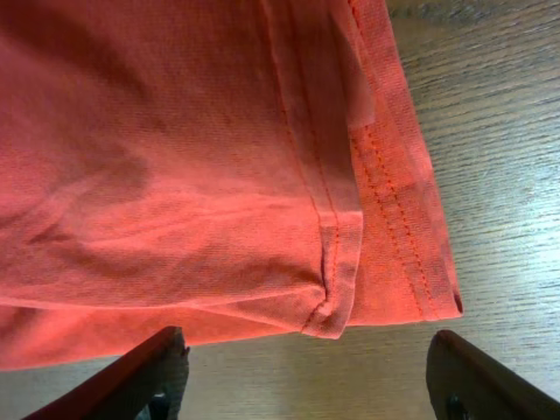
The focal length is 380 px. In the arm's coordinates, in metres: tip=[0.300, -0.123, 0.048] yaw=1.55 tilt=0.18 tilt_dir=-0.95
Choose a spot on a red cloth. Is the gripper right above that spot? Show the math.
Red cloth: at (187, 187)
Where the gripper would land: (326, 239)
Gap right in the picture ≈ -0.044 m
Gap up in the picture ≈ 0.023 m
Picture right, in the arm's axes = (cos(yaw), sin(yaw)) = (cos(1.55), sin(1.55)) = (0.021, 1.000)
Picture up, in the arm's axes = (-sin(yaw), cos(yaw)) = (-1.000, 0.021)
Move = gap right × picture right + gap up × picture up = -0.044 × (0.021, 1.000) + 0.023 × (-1.000, 0.021) = (-0.024, -0.044) m
Target = tip + move = (0.300, -0.123) + (-0.024, -0.044) = (0.276, -0.167) m
Distance to move = √((-0.024)² + (-0.044)²) = 0.050 m
Lined up (within 0.02 m)? 0.050 ≥ 0.02, so no
